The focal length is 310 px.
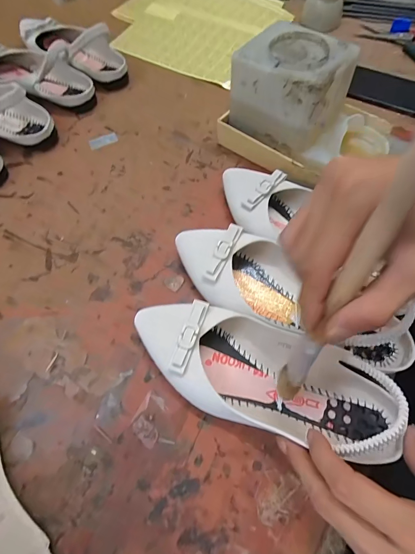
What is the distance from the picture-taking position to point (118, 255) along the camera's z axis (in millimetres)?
374

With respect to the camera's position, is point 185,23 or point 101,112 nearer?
point 101,112

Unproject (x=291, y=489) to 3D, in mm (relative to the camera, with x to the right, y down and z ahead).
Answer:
(71, 178, 264)

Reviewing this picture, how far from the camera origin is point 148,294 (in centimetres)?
35.0

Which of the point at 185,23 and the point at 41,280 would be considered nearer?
the point at 41,280

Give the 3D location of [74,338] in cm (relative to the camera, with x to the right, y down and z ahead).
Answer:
(-14.0, 6.4, 32.9)

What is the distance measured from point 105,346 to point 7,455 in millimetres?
122

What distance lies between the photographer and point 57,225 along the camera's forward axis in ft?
1.299

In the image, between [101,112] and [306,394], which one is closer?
[306,394]

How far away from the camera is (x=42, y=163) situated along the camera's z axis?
1.462 ft

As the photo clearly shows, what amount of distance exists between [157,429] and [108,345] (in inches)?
3.81

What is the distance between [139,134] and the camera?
465 mm

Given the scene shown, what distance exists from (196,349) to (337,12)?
0.663 metres

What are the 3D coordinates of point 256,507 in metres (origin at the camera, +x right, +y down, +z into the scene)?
(0.040, 0.190, 0.259)

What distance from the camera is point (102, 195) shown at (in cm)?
41.8

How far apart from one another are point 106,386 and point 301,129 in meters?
0.350

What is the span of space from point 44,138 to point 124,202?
0.161m

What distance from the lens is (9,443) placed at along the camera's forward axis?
0.934 ft

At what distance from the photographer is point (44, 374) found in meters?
0.313

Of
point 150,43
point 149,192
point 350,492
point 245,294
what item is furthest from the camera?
point 150,43

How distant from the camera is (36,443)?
28.5cm

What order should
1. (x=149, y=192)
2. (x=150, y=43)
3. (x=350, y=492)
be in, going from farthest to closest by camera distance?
(x=150, y=43), (x=149, y=192), (x=350, y=492)

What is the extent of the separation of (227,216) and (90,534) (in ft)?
1.113
